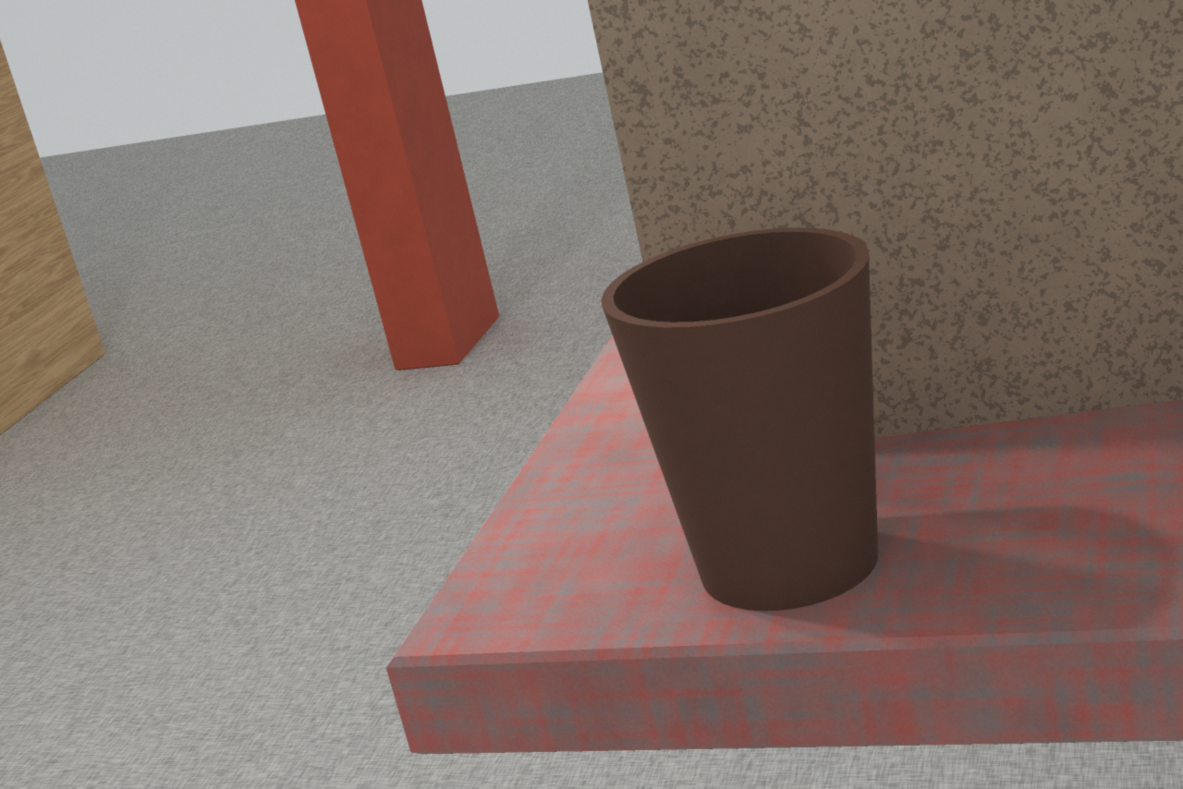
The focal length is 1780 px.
Out of the cup seen at (760, 406) and the point at (84, 391), closest to the camera is the cup seen at (760, 406).
The image puts the point at (675, 374) at a depth of forty-one centimetres.
The z-distance from the camera to the point at (836, 433) is forty-two centimetres.
Measured point to point, the point at (596, 0) and the cup seen at (760, 406) are fourteen centimetres apart.
